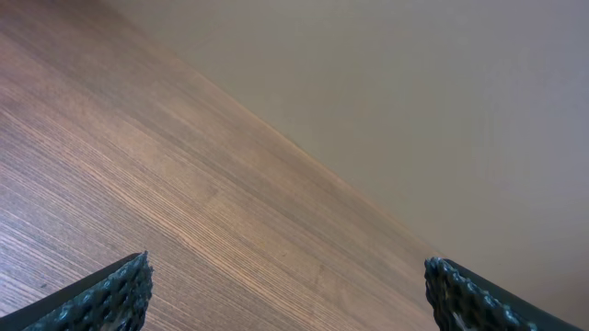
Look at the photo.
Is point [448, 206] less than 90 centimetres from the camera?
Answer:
Yes.
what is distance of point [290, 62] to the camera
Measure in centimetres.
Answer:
56.9
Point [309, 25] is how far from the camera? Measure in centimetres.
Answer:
53.7
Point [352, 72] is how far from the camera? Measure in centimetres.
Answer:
55.7
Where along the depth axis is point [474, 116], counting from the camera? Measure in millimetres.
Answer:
551
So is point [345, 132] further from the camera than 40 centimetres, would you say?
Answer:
Yes.
